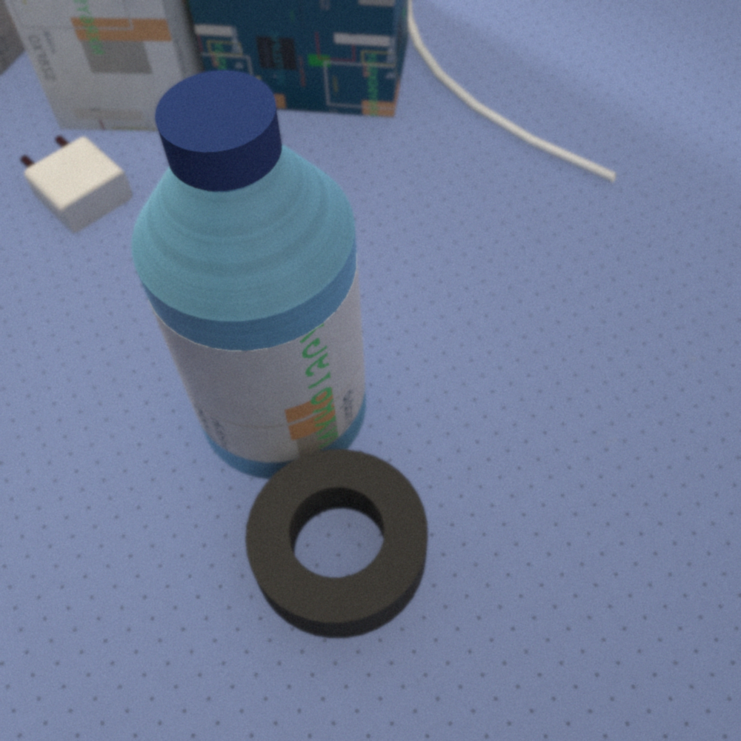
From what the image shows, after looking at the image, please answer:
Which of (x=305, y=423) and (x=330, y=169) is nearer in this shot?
(x=305, y=423)

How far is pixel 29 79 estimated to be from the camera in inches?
17.30

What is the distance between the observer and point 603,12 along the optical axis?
1.498ft

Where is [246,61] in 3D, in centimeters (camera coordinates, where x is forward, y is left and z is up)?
(39.8, 5.9, 14.7)

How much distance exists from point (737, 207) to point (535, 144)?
96mm

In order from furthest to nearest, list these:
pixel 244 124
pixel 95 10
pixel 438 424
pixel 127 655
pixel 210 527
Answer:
pixel 95 10 → pixel 438 424 → pixel 210 527 → pixel 127 655 → pixel 244 124

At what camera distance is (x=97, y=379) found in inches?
13.28

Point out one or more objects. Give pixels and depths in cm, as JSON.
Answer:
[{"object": "bottle", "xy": [252, 278], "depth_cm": 22.2}]

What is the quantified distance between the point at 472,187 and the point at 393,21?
0.266 ft

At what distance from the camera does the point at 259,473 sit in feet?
1.01

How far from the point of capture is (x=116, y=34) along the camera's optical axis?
36.8 centimetres

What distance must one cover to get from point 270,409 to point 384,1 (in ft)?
0.66

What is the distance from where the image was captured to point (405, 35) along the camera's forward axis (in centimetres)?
43.0

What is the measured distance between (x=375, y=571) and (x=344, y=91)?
0.24 metres

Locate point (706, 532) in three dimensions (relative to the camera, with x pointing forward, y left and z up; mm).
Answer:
(295, -119, -57)

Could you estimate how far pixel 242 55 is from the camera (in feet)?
1.30

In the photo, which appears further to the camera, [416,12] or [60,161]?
[416,12]

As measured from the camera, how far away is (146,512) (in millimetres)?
306
